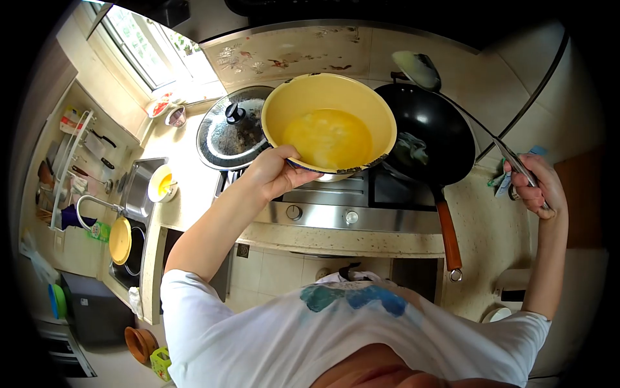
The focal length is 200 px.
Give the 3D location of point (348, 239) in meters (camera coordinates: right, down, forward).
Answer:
(0.099, 0.110, 0.546)

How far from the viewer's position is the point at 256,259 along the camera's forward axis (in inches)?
54.56

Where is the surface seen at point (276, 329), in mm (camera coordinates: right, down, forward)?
(-45, 158, 204)

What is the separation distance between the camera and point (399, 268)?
3.573ft

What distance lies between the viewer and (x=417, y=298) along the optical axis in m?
0.27

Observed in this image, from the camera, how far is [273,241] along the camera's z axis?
56.7 centimetres

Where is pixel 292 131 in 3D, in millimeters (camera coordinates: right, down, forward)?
(-47, -157, 431)

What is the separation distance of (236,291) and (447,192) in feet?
4.86

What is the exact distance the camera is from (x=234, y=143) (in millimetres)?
483

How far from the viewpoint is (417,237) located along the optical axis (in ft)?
1.71

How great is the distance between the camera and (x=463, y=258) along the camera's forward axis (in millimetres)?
476

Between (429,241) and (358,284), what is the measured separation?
0.999ft

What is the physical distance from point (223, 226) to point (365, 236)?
40.4 cm

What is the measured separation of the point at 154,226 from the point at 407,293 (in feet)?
2.97

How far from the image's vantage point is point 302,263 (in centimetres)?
133.9

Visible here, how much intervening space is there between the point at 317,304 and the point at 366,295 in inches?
3.68

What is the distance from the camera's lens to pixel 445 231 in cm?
32.5
